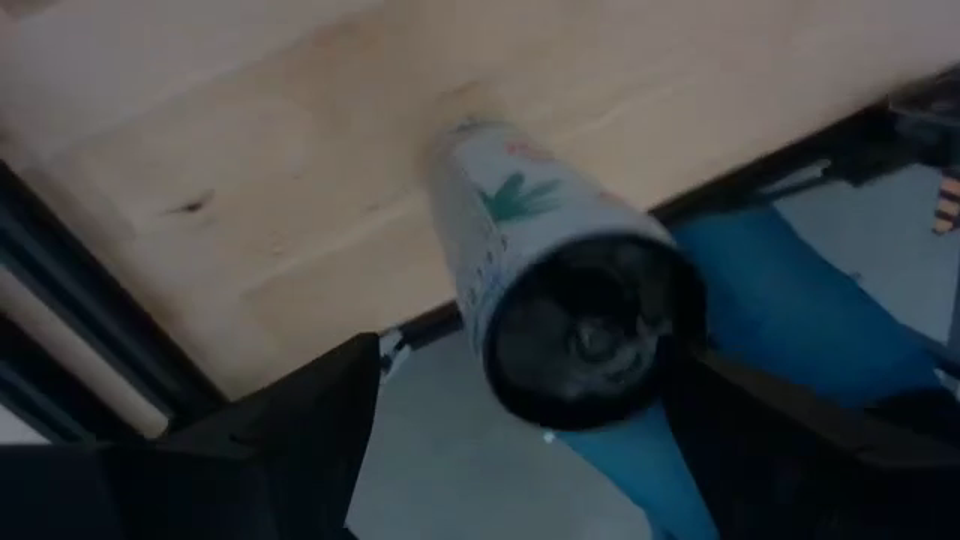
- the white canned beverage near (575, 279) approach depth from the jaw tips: 11 millimeters
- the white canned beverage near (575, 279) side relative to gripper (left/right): right
